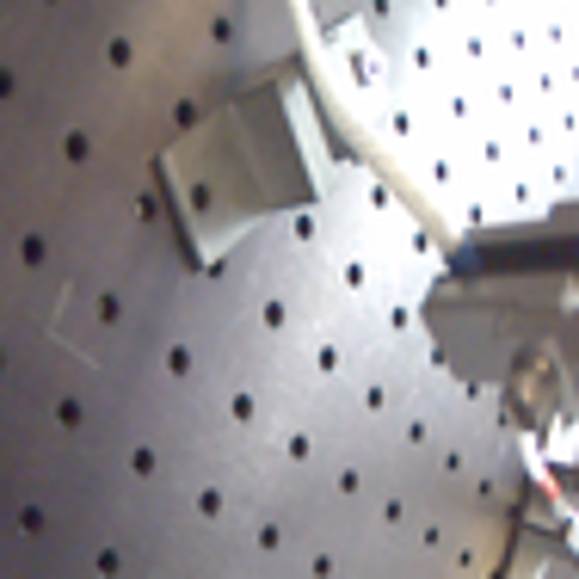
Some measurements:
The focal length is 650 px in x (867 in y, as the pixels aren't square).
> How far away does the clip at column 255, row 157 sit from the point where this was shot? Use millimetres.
roughly 191 millimetres
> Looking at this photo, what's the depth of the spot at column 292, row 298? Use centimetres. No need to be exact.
roughly 20 centimetres
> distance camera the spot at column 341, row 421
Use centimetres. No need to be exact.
roughly 22 centimetres
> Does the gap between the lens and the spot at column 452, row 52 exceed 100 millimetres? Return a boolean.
true
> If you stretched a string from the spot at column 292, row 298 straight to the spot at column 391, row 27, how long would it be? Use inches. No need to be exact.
roughly 3 inches
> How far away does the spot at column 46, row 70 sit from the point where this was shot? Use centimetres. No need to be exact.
roughly 16 centimetres
